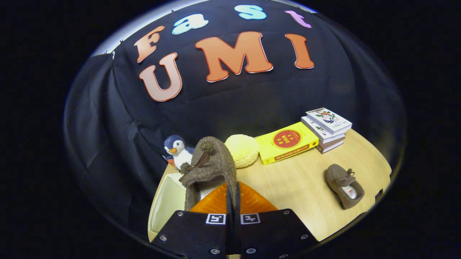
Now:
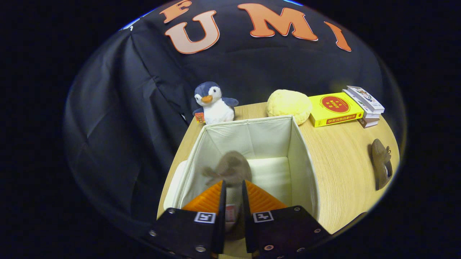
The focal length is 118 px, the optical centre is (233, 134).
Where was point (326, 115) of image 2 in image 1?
[274, 153]
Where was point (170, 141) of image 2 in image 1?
[153, 176]
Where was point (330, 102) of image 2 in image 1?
[282, 137]
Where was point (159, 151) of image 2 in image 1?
[145, 183]
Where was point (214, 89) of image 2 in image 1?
[177, 142]
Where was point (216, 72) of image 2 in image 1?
[185, 118]
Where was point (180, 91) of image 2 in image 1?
[159, 135]
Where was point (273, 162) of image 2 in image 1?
hidden
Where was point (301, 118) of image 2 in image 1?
[248, 161]
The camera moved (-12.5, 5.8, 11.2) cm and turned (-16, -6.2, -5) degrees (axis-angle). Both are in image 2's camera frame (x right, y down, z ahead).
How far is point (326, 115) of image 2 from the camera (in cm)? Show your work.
Same point in image 1: (274, 153)
Lens distortion: too large to triangulate
Depth ≈ 32.6 cm
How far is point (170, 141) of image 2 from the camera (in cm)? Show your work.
Same point in image 1: (153, 176)
Lens distortion: too large to triangulate
Depth ≈ 78.2 cm
